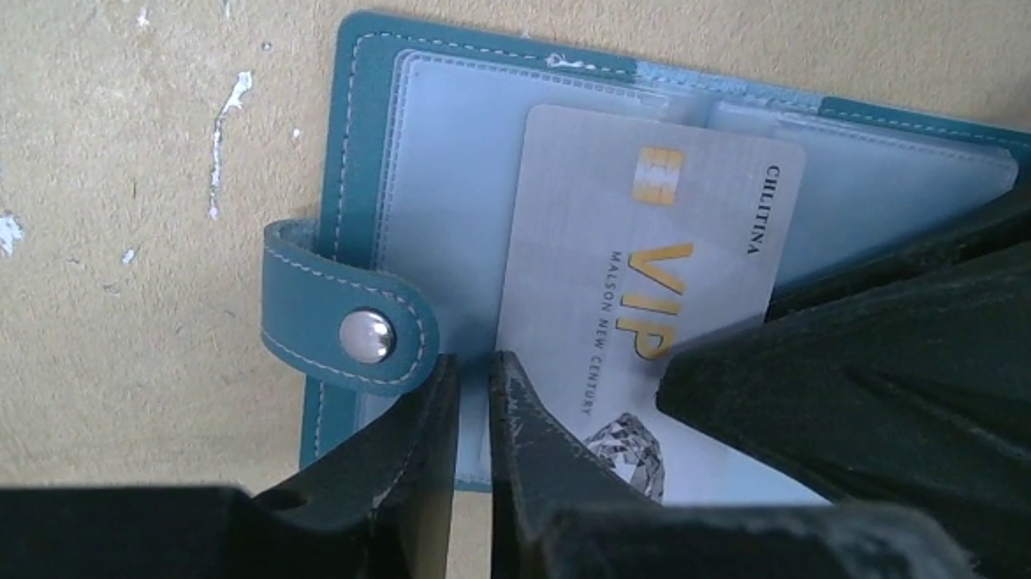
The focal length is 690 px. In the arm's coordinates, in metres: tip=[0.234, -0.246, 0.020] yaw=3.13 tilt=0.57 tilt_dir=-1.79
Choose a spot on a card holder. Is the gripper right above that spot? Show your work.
Card holder: at (430, 97)
Spot straight below the gripper: (471, 352)
Gap right in the picture: about -0.008 m
Gap up in the picture: about 0.057 m
Picture right, in the arm's axes = (cos(yaw), sin(yaw)) = (cos(3.13), sin(3.13)) = (-1.000, 0.012)
Picture up, in the arm's axes = (-sin(yaw), cos(yaw)) = (-0.012, -1.000)
Move = gap right * picture right + gap up * picture up = -0.008 * (-1.000, 0.012) + 0.057 * (-0.012, -1.000) = (0.007, -0.057) m
Goal = tip + move = (0.234, -0.246) + (0.007, -0.057) = (0.241, -0.303) m
Distance to move = sqrt(0.007^2 + (-0.057)^2) = 0.057 m
Lined up (within 0.02 m)? 0.057 >= 0.02, so no
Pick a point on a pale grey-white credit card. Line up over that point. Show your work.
Pale grey-white credit card: at (650, 227)
Spot straight below the gripper: (471, 352)
Gap right in the picture: about 0.037 m
Gap up in the picture: about 0.031 m
Picture right, in the arm's axes = (cos(yaw), sin(yaw)) = (cos(3.13), sin(3.13)) = (-1.000, 0.012)
Picture up, in the arm's axes = (-sin(yaw), cos(yaw)) = (-0.012, -1.000)
Move = gap right * picture right + gap up * picture up = 0.037 * (-1.000, 0.012) + 0.031 * (-0.012, -1.000) = (-0.037, -0.031) m
Goal = tip + move = (0.234, -0.246) + (-0.037, -0.031) = (0.197, -0.277) m
Distance to move = sqrt((-0.037)^2 + (-0.031)^2) = 0.048 m
Already lined up (within 0.02 m)? 0.048 >= 0.02, so no
